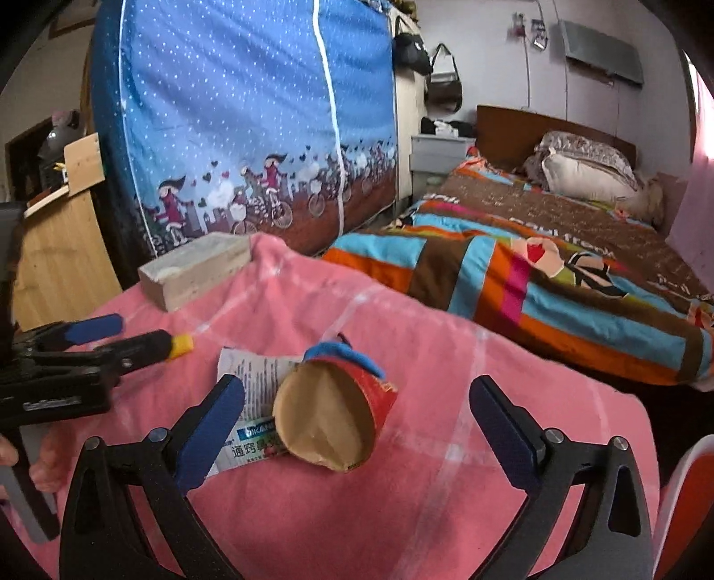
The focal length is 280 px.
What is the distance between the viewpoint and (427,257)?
438mm

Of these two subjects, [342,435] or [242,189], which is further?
[242,189]

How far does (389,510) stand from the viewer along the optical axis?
95 mm

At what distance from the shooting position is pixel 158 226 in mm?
567

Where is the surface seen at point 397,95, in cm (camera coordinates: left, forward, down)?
(-28.1, 140.6, -130.7)

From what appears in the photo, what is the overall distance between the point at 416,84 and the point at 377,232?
188.2cm

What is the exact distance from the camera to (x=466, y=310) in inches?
16.47

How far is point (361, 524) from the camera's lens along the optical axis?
0.294ft

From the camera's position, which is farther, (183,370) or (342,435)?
(183,370)

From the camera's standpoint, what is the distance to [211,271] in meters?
0.263

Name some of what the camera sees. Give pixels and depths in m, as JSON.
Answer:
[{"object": "pink cloth", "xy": [424, 469], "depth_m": 0.112}, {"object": "cup", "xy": [330, 420], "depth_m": 0.111}, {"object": "packet", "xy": [255, 402], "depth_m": 0.132}, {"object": "box", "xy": [197, 268], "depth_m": 0.246}, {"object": "blue fabric wardrobe", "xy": [250, 125], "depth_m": 0.661}, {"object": "striped quilt", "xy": [536, 277], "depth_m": 0.384}]

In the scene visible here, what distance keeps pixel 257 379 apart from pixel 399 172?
1.855 m

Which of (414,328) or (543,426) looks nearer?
(543,426)

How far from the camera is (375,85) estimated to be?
3.688 ft

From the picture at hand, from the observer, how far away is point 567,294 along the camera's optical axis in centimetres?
35.5

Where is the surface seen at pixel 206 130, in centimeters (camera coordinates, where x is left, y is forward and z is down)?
(39.8, 56.5, -45.4)

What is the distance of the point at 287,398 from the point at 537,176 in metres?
1.885

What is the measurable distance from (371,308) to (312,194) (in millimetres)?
876
